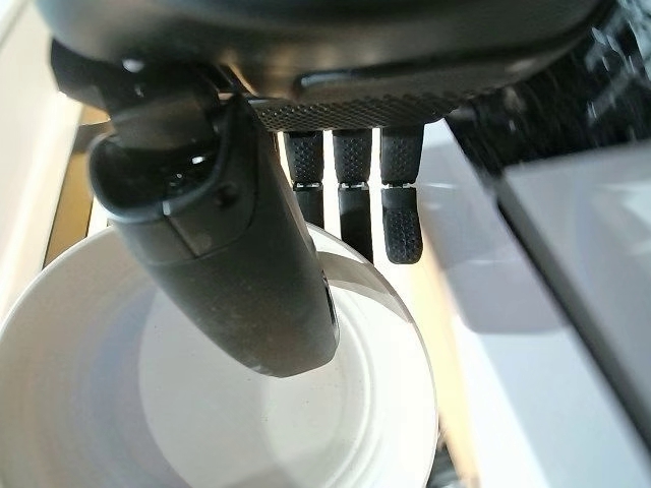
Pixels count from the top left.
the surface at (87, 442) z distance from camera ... 12.3cm
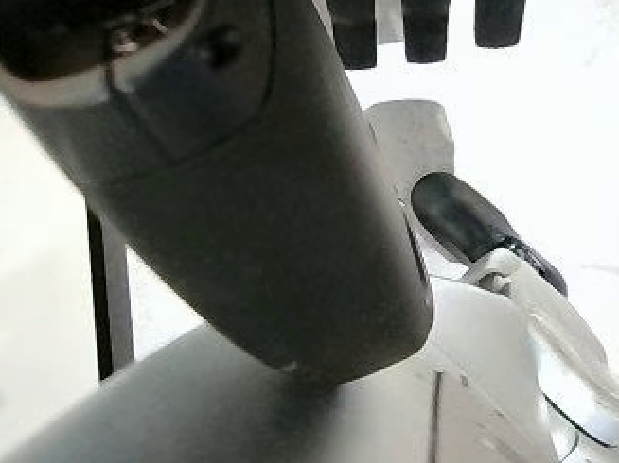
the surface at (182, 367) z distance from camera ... 12.5cm
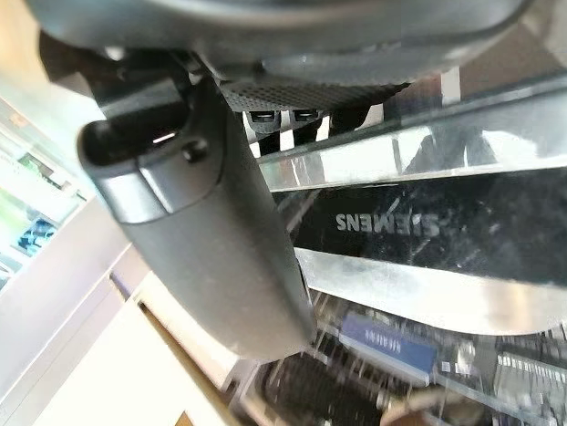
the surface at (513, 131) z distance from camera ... 8.2cm
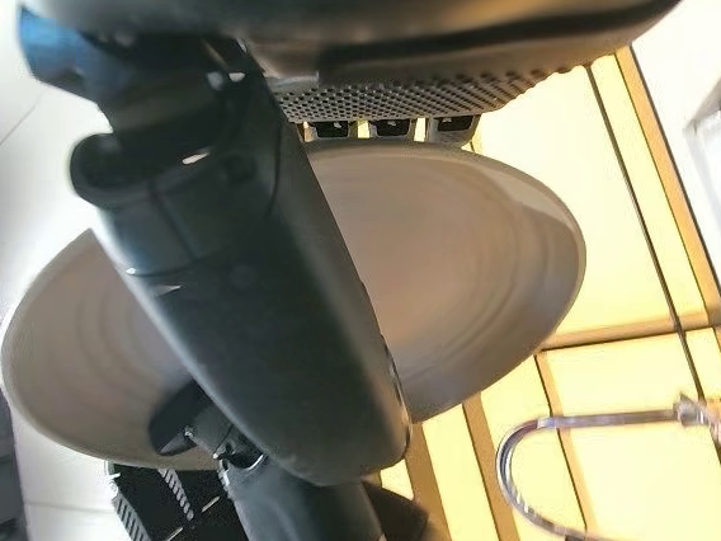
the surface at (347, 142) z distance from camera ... 10.6cm
